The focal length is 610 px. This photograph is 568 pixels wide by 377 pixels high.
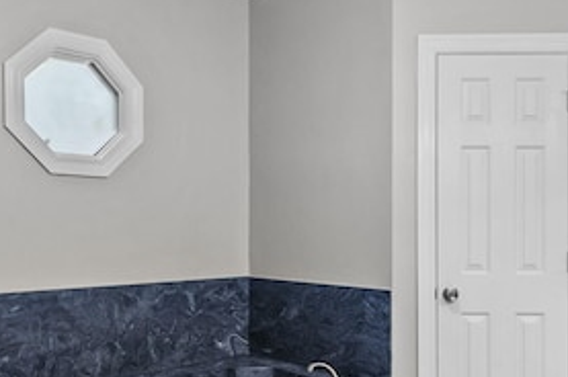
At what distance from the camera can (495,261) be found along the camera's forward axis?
2826 millimetres

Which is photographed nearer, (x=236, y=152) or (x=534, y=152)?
(x=534, y=152)

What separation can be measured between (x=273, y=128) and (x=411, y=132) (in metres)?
0.94

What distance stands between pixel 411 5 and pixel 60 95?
5.74 feet

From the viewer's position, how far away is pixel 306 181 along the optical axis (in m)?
3.38

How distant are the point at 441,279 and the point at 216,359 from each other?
1380 millimetres

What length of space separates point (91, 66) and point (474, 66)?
74.1 inches

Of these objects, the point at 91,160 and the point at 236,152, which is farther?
the point at 236,152

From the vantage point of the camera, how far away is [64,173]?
2.95 m

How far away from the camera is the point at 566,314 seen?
9.04ft

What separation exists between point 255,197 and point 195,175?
1.33 ft

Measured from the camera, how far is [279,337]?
340cm

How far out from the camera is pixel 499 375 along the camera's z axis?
2.79m

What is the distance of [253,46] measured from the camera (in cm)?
377

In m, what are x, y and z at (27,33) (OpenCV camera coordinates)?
(-1.17, -0.70, 2.87)

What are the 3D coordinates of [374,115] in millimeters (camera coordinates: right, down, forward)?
(453, -356, 3045)

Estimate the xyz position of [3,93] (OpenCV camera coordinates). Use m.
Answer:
(-1.25, -0.42, 2.78)

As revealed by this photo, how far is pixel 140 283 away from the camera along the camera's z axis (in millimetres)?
3196

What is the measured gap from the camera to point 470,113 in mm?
2893

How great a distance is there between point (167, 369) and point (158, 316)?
11.1 inches
